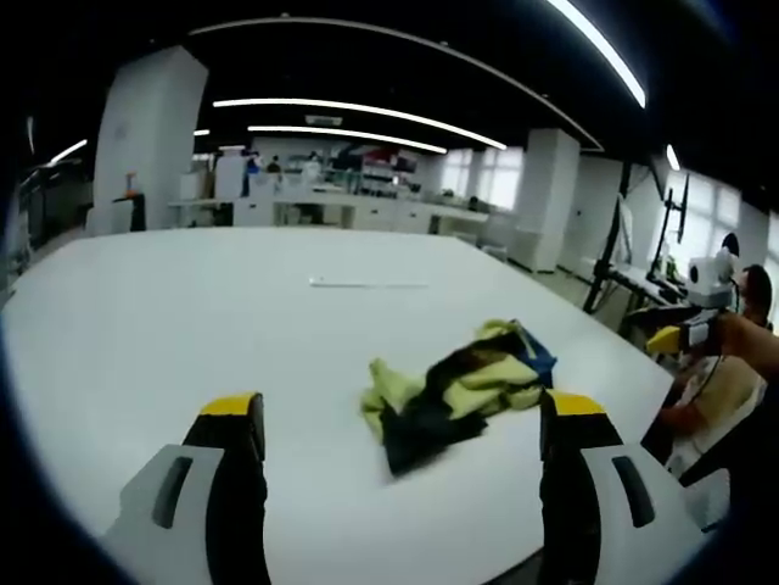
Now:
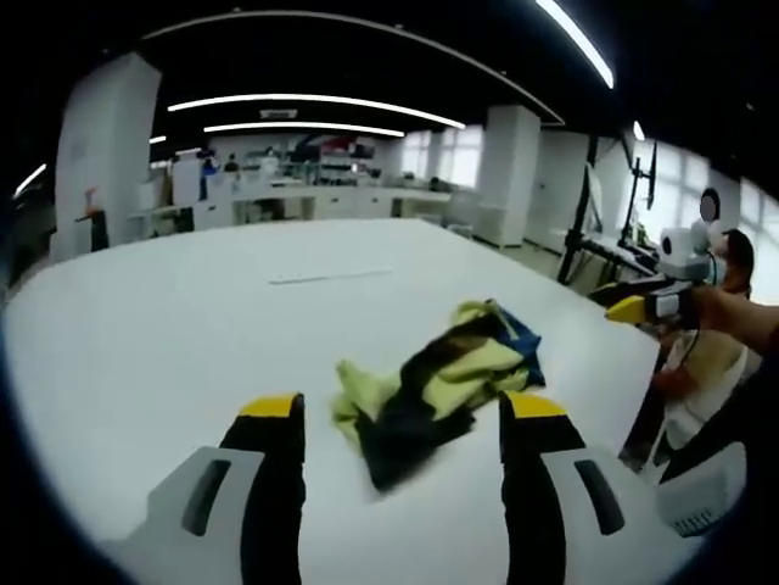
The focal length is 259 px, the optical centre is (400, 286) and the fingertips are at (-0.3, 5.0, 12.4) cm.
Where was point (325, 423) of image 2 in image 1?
[353, 413]
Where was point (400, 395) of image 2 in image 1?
[423, 395]
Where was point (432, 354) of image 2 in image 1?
[456, 362]
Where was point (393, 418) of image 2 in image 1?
[415, 413]
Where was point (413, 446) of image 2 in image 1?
[428, 441]
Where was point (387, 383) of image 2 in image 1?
[413, 383]
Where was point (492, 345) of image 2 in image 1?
[511, 361]
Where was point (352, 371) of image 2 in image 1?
[383, 369]
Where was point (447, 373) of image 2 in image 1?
[467, 380]
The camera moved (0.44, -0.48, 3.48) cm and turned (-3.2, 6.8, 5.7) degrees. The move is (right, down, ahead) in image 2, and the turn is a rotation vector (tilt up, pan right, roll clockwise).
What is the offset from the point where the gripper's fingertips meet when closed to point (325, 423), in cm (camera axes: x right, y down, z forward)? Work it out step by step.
In image 1: (353, 413)
Lens distortion: too large to triangulate
Estimated depth ≈ 22.1 cm
Right of the camera ≈ -7.3 cm
Down from the camera ≈ 13.4 cm
From the fingertips = (right, down, depth) - fingertips = (-7.3, 13.4, 22.1) - (-0.3, 5.0, 12.4) = (-7.0, 8.4, 9.7) cm
Would closing now pinch that exact spot? no
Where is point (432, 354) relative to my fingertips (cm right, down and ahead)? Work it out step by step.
In image 1: (456, 362)
Lens distortion: too large to triangulate
Estimated depth ≈ 26.1 cm
Right of the camera = (x - centre x) * depth / focal length = (432 - 400) * 26.1 / 259 = 3.2 cm
Down from the camera = (y - centre y) * depth / focal length = (354 - 286) * 26.1 / 259 = 6.9 cm
From the fingertips = (right, down, depth) - fingertips = (3.2, 6.9, 26.1) - (-0.3, 5.0, 12.4) = (3.5, 1.9, 13.7) cm
Would closing now pinch that exact spot? no
